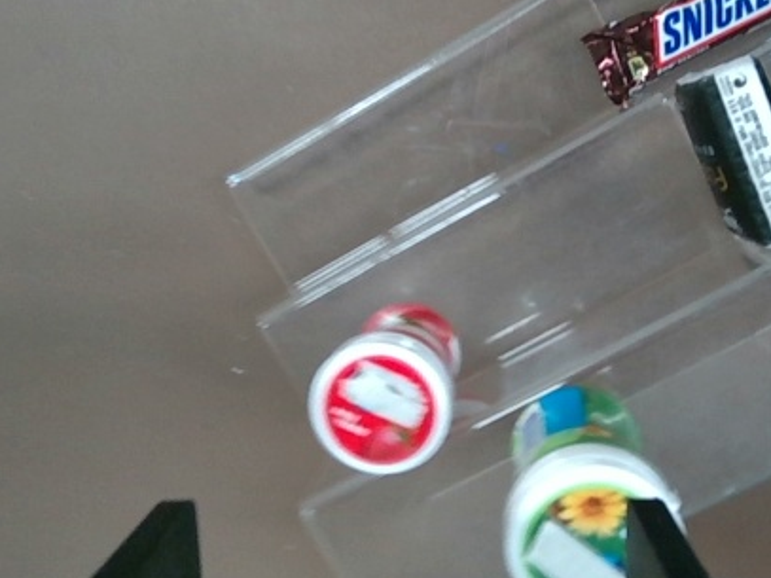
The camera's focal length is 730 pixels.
the yellow flower distance from fingertips = 86 millimetres
